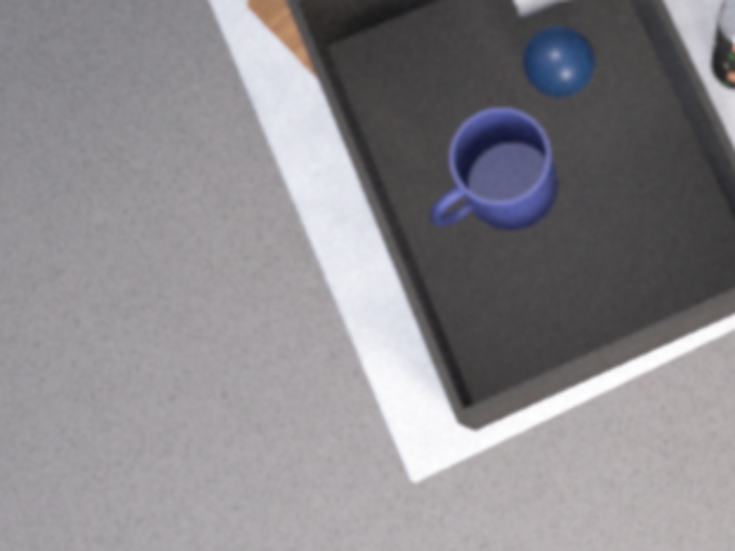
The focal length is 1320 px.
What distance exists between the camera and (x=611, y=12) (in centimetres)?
123.0

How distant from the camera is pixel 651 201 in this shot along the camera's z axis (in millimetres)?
1192

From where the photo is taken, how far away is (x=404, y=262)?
111.6cm

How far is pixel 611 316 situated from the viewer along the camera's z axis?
46.53 inches

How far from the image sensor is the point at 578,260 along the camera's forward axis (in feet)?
3.925

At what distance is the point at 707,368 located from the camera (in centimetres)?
192.1

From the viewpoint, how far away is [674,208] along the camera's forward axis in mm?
1186

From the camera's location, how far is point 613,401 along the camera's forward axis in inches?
76.44

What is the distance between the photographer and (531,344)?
3.911 ft
